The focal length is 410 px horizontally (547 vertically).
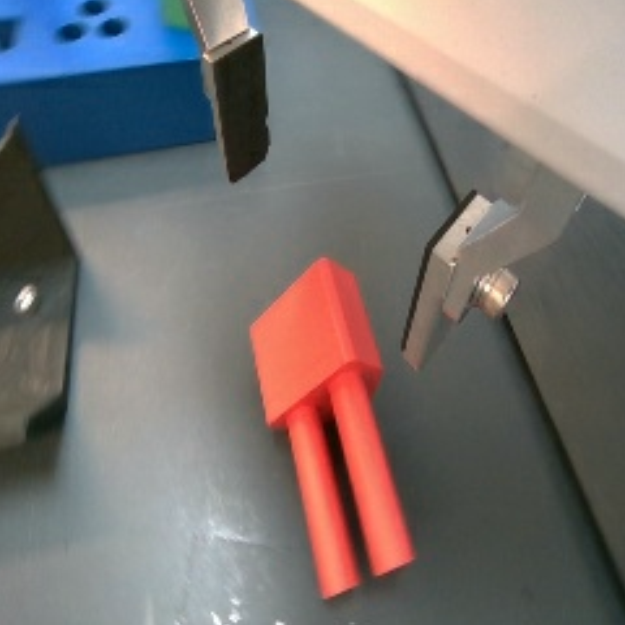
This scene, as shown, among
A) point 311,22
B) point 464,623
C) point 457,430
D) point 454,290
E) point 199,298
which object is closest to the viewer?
point 454,290

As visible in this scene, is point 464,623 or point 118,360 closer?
point 464,623

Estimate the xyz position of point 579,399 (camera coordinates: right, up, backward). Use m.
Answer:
(0.134, -0.033, -0.205)

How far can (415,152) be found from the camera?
0.311 metres

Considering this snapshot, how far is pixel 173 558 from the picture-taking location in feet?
0.595

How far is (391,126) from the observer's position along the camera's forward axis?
12.71 inches

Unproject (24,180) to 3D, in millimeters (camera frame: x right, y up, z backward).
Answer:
(-148, 51, -204)

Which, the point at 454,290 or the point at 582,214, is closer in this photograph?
the point at 454,290

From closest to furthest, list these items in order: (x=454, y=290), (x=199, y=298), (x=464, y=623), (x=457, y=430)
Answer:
(x=454, y=290) → (x=464, y=623) → (x=457, y=430) → (x=199, y=298)

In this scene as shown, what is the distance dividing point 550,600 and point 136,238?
27.0cm

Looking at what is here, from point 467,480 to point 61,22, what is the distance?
1.099 ft

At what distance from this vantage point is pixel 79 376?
0.216 meters

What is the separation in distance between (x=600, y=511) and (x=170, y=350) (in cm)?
22.5

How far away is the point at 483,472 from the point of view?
20.7 centimetres

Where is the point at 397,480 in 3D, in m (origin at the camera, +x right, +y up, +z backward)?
(0.042, -0.063, -0.203)

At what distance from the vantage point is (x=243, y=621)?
173 mm

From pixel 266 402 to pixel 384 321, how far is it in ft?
0.282

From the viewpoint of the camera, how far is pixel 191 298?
0.243 meters

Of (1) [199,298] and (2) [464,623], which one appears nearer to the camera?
(2) [464,623]

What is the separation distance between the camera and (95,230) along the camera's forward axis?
0.261m

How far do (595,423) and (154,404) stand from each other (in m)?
0.222

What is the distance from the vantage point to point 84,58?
25.6cm

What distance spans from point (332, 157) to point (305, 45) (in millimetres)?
115
